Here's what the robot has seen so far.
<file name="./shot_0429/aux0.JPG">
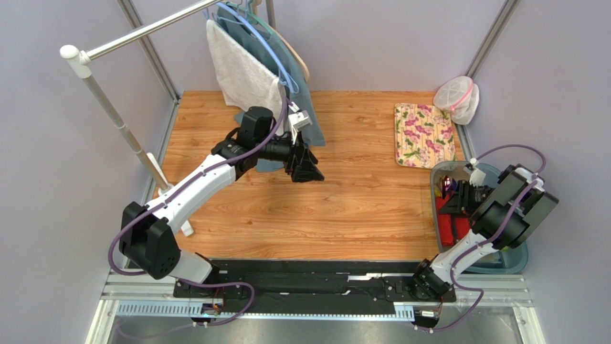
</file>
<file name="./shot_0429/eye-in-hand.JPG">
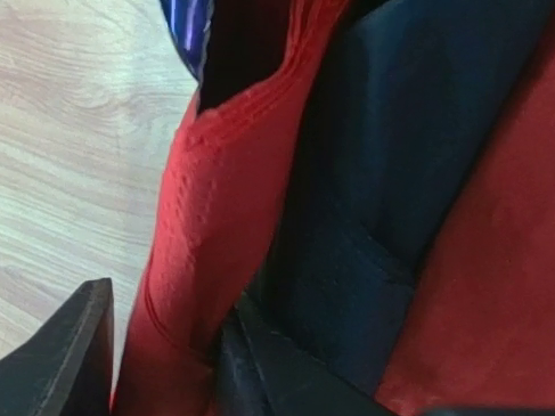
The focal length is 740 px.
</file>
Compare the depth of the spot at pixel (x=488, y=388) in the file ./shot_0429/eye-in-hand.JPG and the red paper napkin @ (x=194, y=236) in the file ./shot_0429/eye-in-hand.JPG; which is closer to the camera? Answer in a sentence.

In the comparison between the spot at pixel (x=488, y=388) in the file ./shot_0429/eye-in-hand.JPG and the red paper napkin @ (x=194, y=236) in the file ./shot_0429/eye-in-hand.JPG, the closer to the camera is the red paper napkin @ (x=194, y=236) in the file ./shot_0429/eye-in-hand.JPG.

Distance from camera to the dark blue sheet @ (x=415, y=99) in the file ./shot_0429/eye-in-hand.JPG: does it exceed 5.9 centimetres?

yes

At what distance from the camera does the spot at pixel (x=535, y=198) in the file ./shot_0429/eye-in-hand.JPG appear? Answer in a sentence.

The picture puts the spot at pixel (x=535, y=198) in the file ./shot_0429/eye-in-hand.JPG at a depth of 11.5 centimetres.

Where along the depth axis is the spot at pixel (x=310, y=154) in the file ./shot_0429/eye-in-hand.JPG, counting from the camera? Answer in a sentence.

The spot at pixel (x=310, y=154) in the file ./shot_0429/eye-in-hand.JPG appears at a camera distance of 11.8 centimetres.

